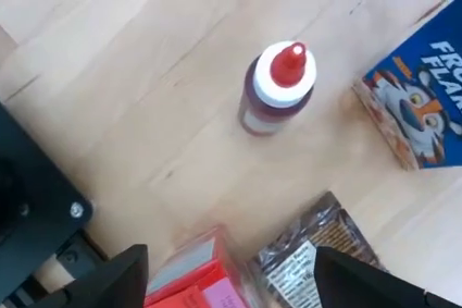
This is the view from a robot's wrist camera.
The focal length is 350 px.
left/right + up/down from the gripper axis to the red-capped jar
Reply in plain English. 2.6 cm to the right and 5.4 cm up, then it's aligned.
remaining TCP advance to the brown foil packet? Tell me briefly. Close to 13.4 cm.
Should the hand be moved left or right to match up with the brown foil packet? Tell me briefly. The brown foil packet? right.
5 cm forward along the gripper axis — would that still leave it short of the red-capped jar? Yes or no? yes
